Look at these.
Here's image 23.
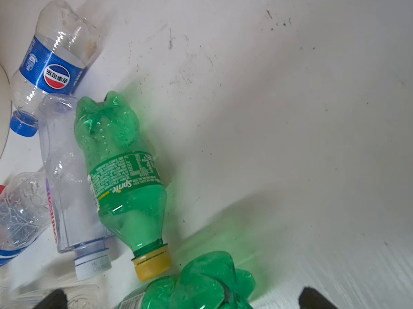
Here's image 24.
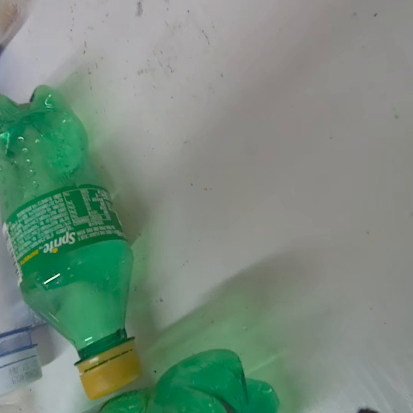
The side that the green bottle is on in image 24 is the left.
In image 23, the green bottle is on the left.
